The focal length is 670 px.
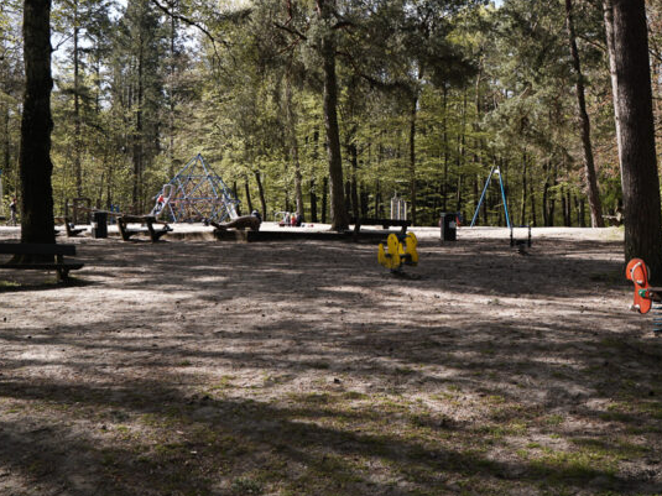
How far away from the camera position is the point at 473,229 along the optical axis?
27023 millimetres

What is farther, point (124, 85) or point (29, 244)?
point (124, 85)

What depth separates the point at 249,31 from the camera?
839 inches

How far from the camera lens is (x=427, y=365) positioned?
19.0 ft

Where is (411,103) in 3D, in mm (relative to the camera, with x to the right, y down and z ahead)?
(2946, -5274, 23638)

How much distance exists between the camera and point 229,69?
15952 millimetres

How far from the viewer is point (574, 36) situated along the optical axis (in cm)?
2376

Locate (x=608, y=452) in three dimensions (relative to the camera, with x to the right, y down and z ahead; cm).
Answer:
(171, 124, 409)

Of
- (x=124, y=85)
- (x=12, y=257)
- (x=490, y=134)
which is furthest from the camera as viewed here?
(x=124, y=85)

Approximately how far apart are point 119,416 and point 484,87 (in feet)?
126

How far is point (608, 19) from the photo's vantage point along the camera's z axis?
543 inches

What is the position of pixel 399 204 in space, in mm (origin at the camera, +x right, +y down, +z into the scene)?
(2098, -1341, 20063)

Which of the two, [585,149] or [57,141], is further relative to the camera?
[57,141]

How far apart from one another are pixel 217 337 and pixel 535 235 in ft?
50.8

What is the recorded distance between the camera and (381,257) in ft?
37.9

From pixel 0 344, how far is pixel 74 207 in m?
26.1

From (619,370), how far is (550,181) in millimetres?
36608

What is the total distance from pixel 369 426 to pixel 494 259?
32.0ft

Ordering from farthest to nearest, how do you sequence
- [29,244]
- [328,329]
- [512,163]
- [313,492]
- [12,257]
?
[512,163] → [12,257] → [29,244] → [328,329] → [313,492]

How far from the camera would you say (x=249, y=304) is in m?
8.65

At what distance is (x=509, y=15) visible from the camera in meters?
23.8

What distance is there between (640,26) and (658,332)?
187 inches

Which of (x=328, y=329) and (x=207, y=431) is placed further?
(x=328, y=329)
